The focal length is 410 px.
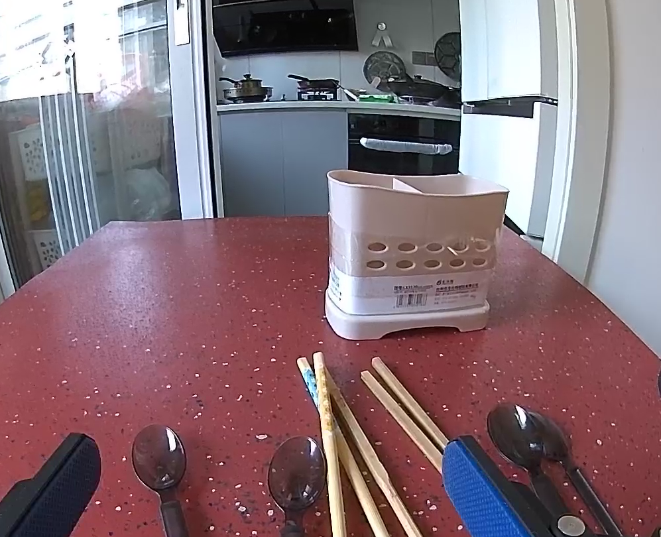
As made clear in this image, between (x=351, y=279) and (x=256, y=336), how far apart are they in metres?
0.095

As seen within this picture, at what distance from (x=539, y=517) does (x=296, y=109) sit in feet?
6.988

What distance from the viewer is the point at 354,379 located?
11.61 inches

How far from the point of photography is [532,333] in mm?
366

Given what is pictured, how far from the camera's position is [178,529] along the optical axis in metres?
0.160

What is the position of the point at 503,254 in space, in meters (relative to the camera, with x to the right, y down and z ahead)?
(0.260, -0.027, 0.575)

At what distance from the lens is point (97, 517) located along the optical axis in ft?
0.532

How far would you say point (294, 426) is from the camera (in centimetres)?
24.6

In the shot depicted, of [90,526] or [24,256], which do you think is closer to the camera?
[90,526]

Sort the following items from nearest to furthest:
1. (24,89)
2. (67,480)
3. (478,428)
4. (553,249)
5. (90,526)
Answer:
(67,480) → (90,526) → (478,428) → (553,249) → (24,89)

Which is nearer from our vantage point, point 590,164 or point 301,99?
point 590,164

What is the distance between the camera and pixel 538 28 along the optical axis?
0.611 meters

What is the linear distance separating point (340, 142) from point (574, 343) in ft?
6.041

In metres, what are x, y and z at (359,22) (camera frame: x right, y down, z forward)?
(0.232, -1.524, 2.210)

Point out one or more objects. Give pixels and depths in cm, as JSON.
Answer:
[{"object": "wooden chopsticks", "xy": [385, 477], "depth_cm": 20.3}, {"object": "beige utensil holder", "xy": [414, 257], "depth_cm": 32.6}, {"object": "red speckled table", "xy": [146, 317], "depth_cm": 37.0}]

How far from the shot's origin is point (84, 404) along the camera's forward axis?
0.809 feet

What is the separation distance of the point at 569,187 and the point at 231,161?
1.862 meters

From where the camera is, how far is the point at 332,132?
2026 millimetres
